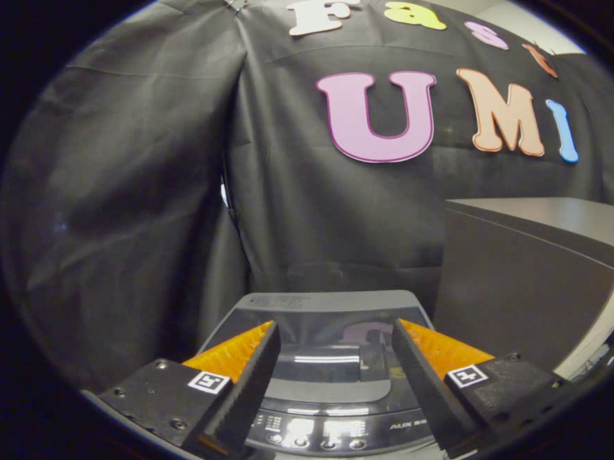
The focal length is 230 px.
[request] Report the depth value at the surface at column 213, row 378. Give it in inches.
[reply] approx. 2.7 in
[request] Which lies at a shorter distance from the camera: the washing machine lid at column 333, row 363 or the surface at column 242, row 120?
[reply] the washing machine lid at column 333, row 363
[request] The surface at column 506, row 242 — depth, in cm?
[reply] approx. 17.1 cm
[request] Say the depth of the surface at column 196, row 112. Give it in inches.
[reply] approx. 15.5 in
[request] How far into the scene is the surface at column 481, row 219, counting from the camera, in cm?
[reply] approx. 21.9 cm
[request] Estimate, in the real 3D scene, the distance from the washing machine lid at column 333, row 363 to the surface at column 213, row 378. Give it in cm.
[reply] approx. 28.3 cm
